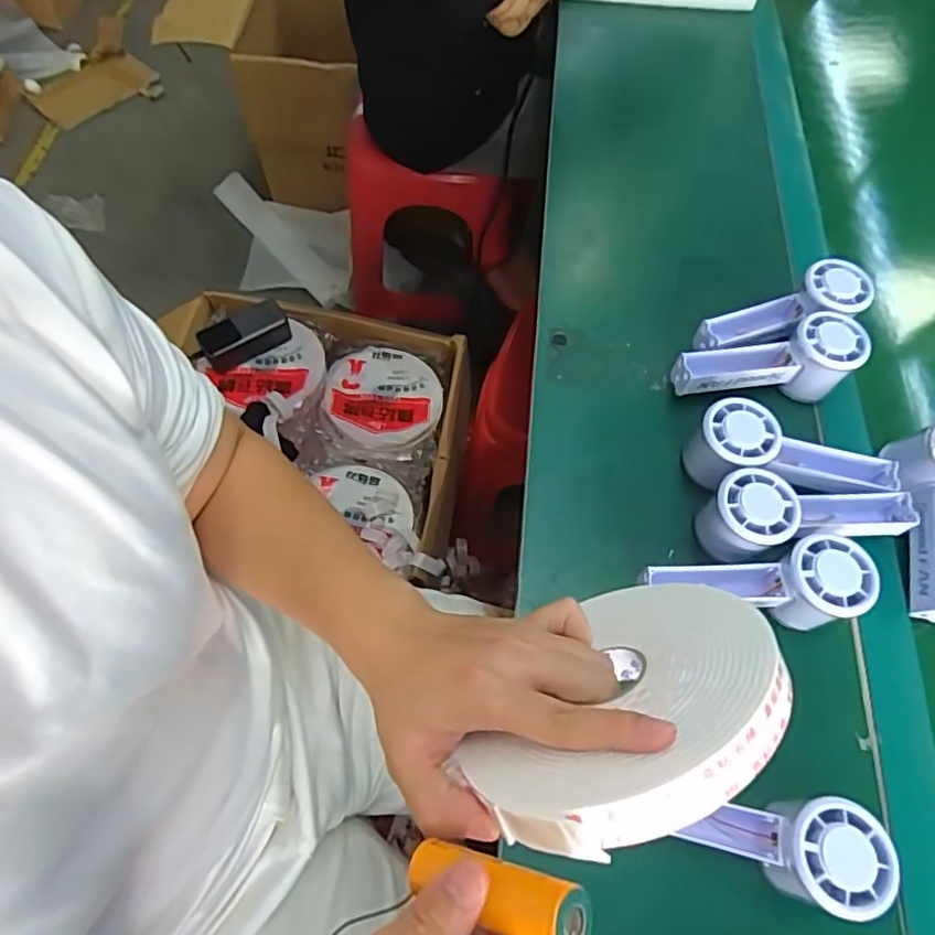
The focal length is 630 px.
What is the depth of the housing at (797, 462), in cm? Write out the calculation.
Endpoints: (680, 459), (898, 465)
Real span: about 17.1 cm
Apparent span = sqrt((898 - 680)^2 + (465 - 459)^2) = 218 px
Depth = focal length * real span / apparent span = 630 * 17.1 / 218 = 49.4 cm
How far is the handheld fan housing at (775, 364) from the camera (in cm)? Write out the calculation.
Endpoints: (675, 395), (869, 337)
Real span: about 17.2 cm
Apparent span = sqrt((869 - 675)^2 + (395 - 337)^2) = 202 px
Depth = focal length * real span / apparent span = 630 * 17.2 / 202 = 53.6 cm
